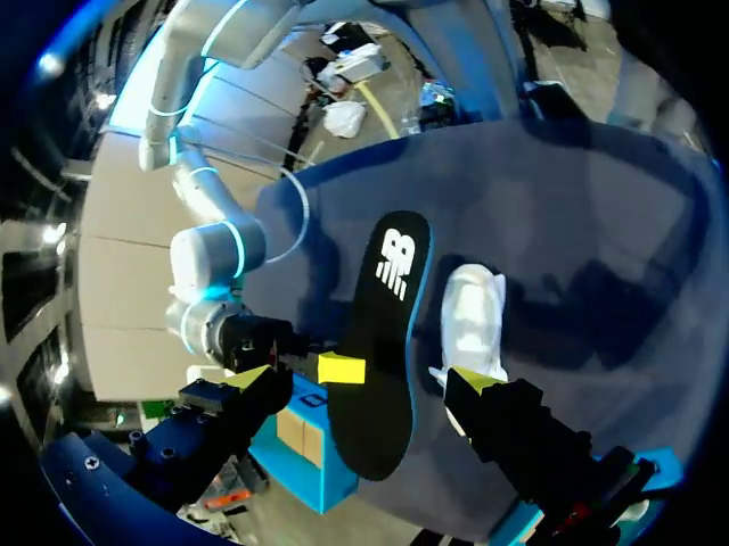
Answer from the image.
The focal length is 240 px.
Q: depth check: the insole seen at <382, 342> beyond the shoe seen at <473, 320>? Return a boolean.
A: False
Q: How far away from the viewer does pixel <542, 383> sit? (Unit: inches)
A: About 11in from the camera.
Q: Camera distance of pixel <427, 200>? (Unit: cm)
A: About 46cm.
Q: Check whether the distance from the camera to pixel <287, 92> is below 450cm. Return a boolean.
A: True
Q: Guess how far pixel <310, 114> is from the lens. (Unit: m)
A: The camera is 2.18m from pixel <310, 114>.
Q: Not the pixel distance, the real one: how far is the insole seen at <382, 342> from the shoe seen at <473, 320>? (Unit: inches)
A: approx 7in
